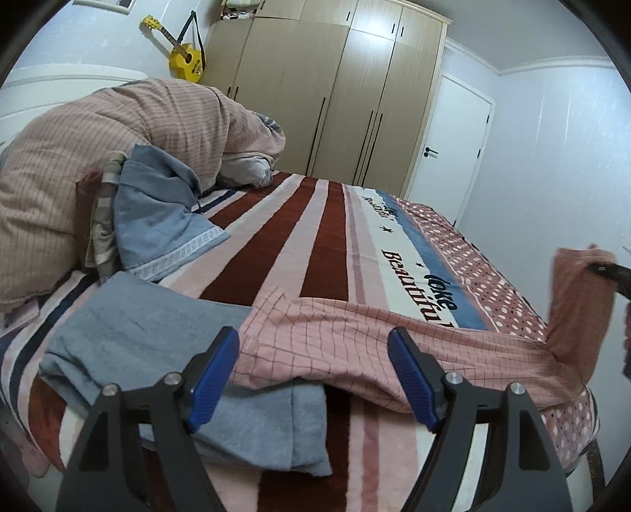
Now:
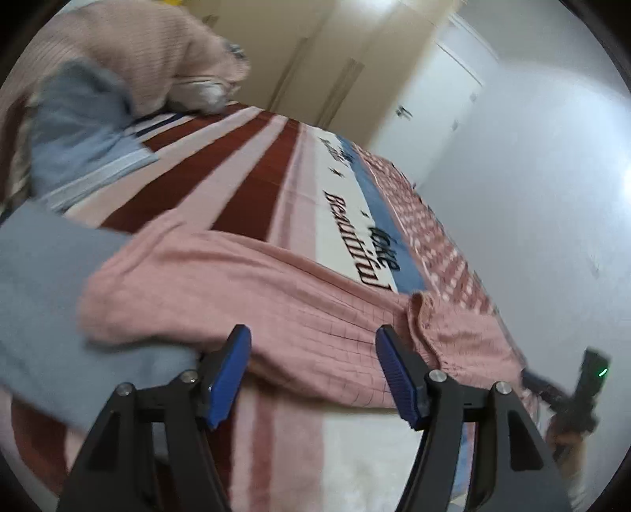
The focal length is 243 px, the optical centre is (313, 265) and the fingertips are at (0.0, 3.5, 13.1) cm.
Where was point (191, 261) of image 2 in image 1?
[299, 322]
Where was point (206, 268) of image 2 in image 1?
[312, 327]
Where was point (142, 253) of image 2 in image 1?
[263, 319]
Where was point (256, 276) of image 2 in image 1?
[350, 329]
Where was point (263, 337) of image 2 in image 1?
[368, 371]
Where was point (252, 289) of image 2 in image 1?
[349, 339]
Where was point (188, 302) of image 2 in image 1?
[310, 353]
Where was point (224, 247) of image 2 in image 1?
[320, 309]
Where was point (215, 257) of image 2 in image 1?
[316, 318]
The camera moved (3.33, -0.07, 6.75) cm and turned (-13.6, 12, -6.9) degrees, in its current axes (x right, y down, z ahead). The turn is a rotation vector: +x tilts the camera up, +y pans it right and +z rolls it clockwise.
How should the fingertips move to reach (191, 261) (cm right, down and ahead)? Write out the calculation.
In image 1: (299, 322)
Lens distortion: too large to triangulate
Depth ≈ 19.5 cm
Right of the camera ≈ -10.8 cm
Down from the camera ≈ -0.3 cm
Offset = (right, down, depth) - fingertips = (-10.8, -0.3, 19.5) - (0.0, 3.5, 13.1) = (-10.8, -3.8, 6.4) cm
If I closed now, would that point be between the fingertips? no
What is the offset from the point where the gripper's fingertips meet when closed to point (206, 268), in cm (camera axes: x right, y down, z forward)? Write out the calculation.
In image 1: (312, 327)
Lens distortion: too large to triangulate
Depth ≈ 20.1 cm
Right of the camera ≈ -9.6 cm
Down from the camera ≈ 0.3 cm
Offset = (right, down, depth) - fingertips = (-9.6, 0.3, 20.1) - (0.0, 3.5, 13.1) = (-9.6, -3.2, 7.0) cm
If I closed now, would that point be between the fingertips? no
